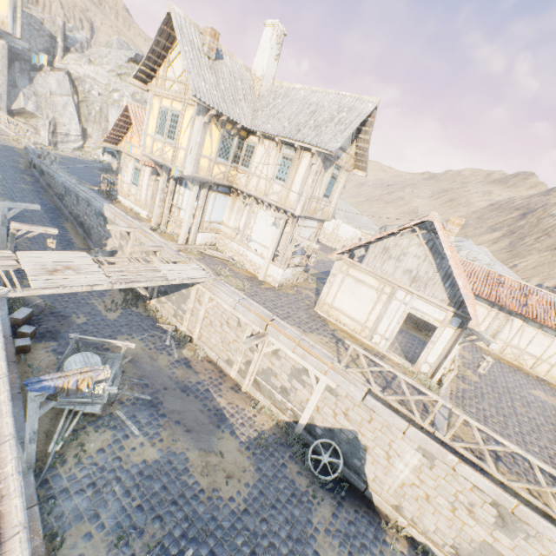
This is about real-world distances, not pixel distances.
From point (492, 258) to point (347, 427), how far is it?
3411cm

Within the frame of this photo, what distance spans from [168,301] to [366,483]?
11706mm

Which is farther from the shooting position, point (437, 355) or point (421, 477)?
point (437, 355)

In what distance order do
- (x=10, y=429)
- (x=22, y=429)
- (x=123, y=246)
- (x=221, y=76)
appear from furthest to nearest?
(x=123, y=246)
(x=221, y=76)
(x=22, y=429)
(x=10, y=429)

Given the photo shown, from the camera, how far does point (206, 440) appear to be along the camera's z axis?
9305 mm

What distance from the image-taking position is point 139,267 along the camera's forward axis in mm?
11203

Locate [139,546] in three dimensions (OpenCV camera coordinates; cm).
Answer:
(-320, 621, 642)

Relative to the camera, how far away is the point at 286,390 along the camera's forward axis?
1097 cm

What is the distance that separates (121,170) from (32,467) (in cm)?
1827

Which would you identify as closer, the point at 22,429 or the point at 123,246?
the point at 22,429

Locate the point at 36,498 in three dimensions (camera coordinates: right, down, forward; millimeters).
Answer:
(-5444, 4973, 6277)

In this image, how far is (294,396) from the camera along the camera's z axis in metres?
10.8

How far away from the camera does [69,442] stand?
7.86 m

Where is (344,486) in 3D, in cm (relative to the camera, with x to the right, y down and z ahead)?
(228, 713, 953)

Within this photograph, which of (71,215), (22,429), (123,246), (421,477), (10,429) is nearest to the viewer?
(10,429)

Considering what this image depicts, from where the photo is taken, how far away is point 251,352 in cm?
1178

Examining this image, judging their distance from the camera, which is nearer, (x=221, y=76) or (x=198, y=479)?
(x=198, y=479)

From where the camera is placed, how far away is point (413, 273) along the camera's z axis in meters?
11.2

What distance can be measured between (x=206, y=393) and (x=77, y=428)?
420 centimetres

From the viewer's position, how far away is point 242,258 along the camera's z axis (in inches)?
634

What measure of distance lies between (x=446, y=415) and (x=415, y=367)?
2.29 metres

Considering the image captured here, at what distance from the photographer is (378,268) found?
11945mm

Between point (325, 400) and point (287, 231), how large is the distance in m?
8.31
